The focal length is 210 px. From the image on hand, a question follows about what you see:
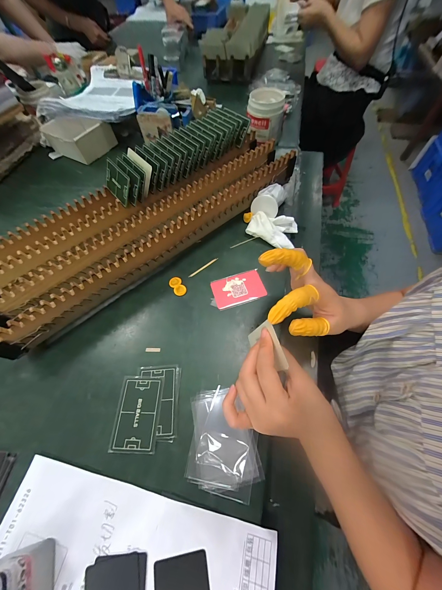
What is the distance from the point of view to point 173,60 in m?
0.820

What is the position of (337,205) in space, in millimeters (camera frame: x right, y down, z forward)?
(830, -638, 1520)

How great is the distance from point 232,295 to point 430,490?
0.290 m

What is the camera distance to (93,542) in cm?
22.9

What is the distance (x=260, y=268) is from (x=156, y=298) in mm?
189

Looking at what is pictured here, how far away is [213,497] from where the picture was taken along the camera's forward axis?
239 millimetres

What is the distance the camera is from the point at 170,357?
31.6 centimetres

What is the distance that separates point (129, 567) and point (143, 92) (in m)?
0.842

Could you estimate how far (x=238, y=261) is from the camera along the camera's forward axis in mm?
396

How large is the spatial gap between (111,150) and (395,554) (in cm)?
86.4

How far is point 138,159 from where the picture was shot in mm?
373

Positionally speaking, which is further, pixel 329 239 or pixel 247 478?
pixel 329 239

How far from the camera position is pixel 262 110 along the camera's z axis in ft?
1.674

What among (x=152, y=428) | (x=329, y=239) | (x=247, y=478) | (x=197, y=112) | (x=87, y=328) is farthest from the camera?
(x=329, y=239)

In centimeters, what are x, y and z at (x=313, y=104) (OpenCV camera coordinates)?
(42.8, -88.2, 99.0)

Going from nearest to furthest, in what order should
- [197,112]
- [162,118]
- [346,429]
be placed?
[346,429] → [162,118] → [197,112]

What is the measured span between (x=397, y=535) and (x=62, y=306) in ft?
1.546

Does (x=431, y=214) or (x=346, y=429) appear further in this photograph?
(x=431, y=214)

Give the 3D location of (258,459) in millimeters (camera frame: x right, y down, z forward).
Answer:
(44, 197, 255)

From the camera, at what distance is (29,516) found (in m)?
0.241

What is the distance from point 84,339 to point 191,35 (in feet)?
4.030

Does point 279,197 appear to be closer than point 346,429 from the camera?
No

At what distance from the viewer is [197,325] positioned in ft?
1.112
